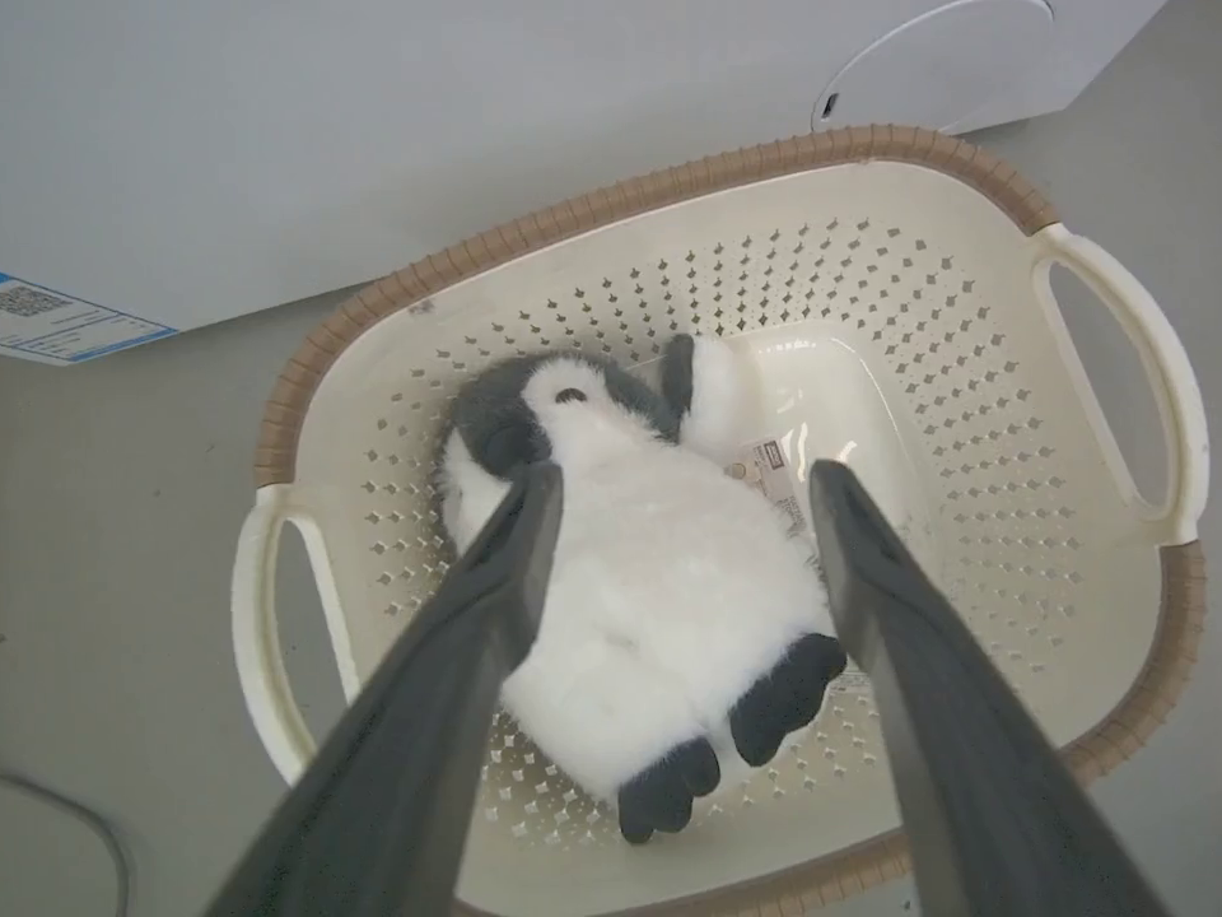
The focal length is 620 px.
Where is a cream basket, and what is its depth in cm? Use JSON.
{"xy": [856, 246], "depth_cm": 27.1}
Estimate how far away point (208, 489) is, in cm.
36.8
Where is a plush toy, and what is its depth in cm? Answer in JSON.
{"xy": [681, 666], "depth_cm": 22.5}
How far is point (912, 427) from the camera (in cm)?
33.1
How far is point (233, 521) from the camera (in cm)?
36.5
